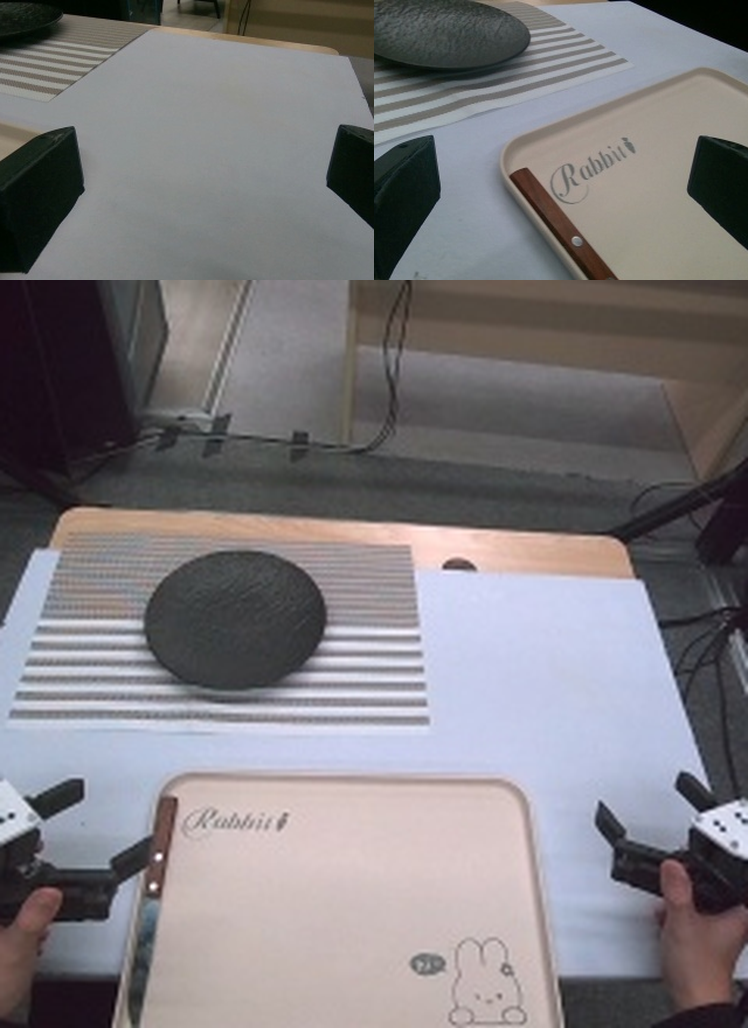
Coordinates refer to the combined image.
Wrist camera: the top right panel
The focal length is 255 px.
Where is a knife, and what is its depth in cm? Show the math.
Pixel: (563, 231)
Edge pixels: (554, 234), (571, 221)
Apparent size = √((571 - 554)² + (234 - 221)²) = 21 px
Actual size ≈ 1.4 cm
Depth = focal length · actual size / apparent size = 255 · 1.4 / 21 = 17.0 cm
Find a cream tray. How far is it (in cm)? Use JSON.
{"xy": [664, 117], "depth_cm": 28.0}
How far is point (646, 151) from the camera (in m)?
0.234
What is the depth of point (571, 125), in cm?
23.5
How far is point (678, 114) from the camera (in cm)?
28.8
